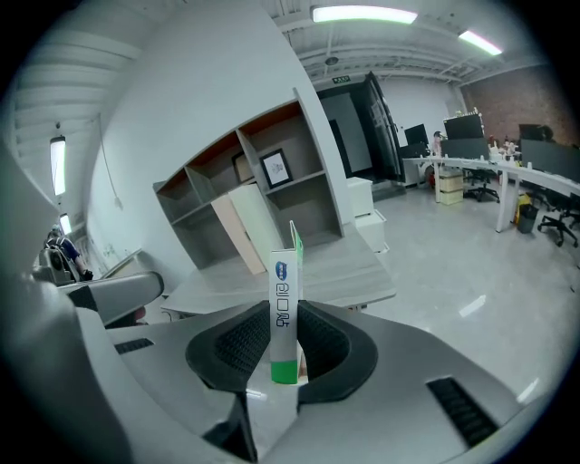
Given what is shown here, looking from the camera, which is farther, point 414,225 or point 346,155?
point 346,155

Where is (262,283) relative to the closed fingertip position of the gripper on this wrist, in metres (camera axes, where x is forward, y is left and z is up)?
(0.374, 0.089, -0.134)

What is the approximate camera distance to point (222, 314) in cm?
7.7

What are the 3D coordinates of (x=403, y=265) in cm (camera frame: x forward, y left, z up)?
(105.5, -108.5, -32.1)

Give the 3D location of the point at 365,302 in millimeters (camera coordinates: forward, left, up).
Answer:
(273, -178, -162)

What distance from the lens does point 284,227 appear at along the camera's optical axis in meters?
0.711

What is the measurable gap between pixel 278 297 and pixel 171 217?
0.919m

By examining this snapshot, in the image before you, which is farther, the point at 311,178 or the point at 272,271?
the point at 311,178

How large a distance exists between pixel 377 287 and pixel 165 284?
1.874 m

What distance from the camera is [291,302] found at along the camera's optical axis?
9.8cm

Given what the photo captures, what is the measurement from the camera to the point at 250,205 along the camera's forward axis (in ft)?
1.410

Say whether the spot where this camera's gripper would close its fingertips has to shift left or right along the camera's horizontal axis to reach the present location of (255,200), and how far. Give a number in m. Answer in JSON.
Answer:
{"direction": "left", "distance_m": 0.110}

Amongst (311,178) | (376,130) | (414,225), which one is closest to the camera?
(311,178)

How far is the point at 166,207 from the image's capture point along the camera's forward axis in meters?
0.655

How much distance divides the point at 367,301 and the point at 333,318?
27.0 centimetres

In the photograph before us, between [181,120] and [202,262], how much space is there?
0.880m

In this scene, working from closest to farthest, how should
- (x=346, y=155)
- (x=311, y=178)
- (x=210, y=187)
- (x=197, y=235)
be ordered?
(x=311, y=178)
(x=210, y=187)
(x=197, y=235)
(x=346, y=155)

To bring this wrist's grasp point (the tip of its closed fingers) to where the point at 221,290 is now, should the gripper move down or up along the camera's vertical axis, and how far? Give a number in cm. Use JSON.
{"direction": "down", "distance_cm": 19.1}

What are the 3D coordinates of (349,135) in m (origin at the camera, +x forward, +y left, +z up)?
(2.791, -1.481, 2.361)

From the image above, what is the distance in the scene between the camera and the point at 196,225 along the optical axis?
78.9cm

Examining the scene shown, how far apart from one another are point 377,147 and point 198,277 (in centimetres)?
392.7

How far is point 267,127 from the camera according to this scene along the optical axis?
0.518 meters

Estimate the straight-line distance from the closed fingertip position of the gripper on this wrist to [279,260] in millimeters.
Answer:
31

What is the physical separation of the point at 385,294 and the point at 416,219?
2066mm

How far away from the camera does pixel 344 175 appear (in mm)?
580

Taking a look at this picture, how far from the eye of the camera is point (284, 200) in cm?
66.3

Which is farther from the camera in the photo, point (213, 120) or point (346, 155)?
point (346, 155)
